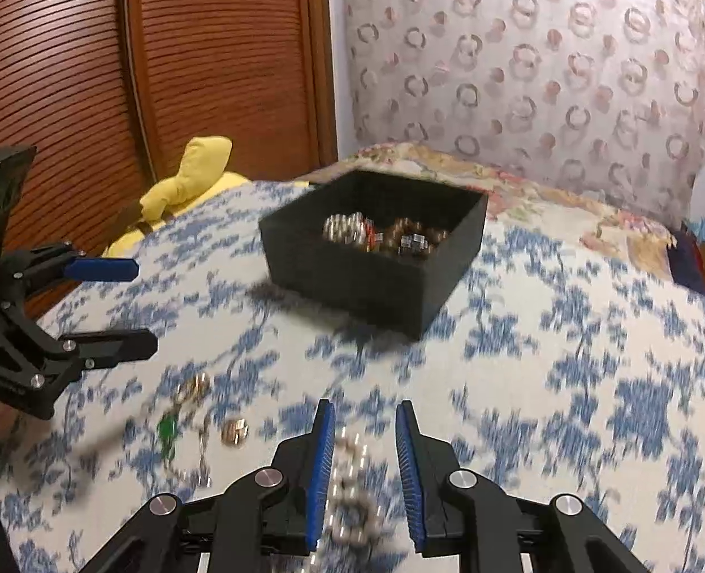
Which one is deeper in the image, the surface at <377, 146> or the surface at <312, 258>?
The surface at <377, 146>.

Taking 88mm as the threshold, is the surface at <564, 328> beyond it from the camera? Write 1 for yes and 0 for no.
1

Say the depth of the surface at <544, 551>.
About 52mm.

How far is the surface at <311, 166> from me, looking through this camera?
About 1384mm.

How far is the surface at <264, 65> from where the picture was taken?
About 989mm.

Compute the norm of the vector from the surface at <312, 258> to the surface at <296, 159>.
About 1189mm.

Depth estimate for the surface at <296, 159>, please.
About 1294mm.

